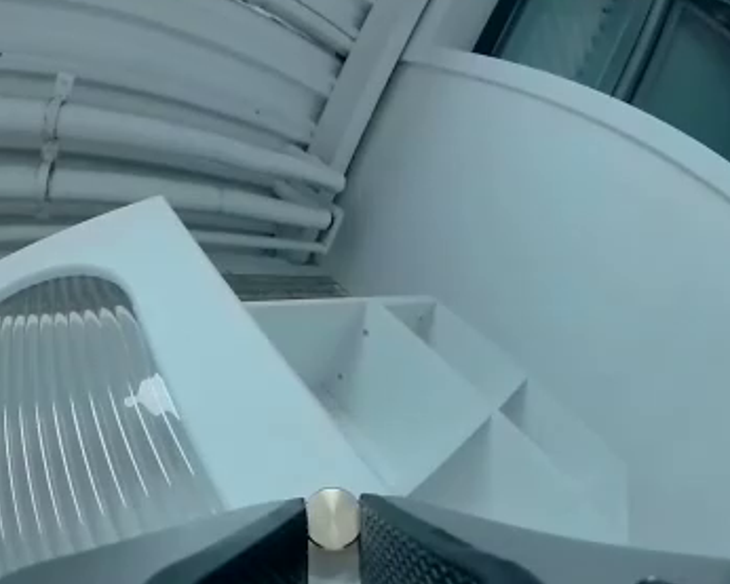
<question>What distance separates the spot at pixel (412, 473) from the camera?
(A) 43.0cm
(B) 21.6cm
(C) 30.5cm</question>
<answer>(C)</answer>
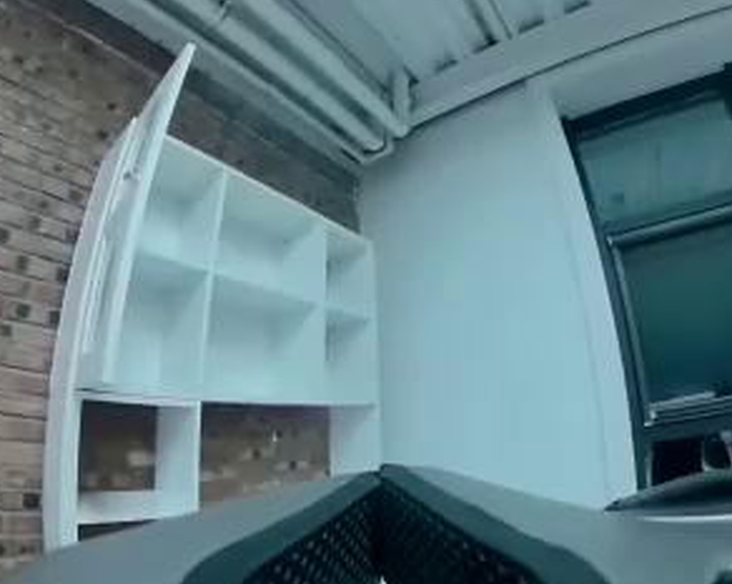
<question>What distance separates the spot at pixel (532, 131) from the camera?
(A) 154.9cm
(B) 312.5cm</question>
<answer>(A)</answer>
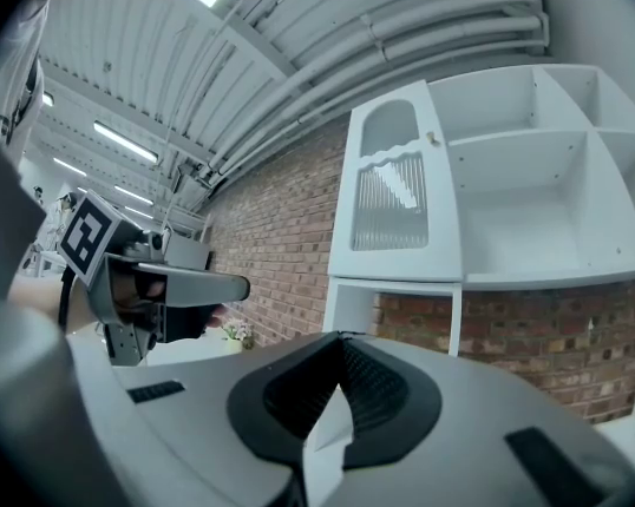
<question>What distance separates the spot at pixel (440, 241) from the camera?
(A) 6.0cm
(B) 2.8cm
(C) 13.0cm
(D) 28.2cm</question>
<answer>(D)</answer>
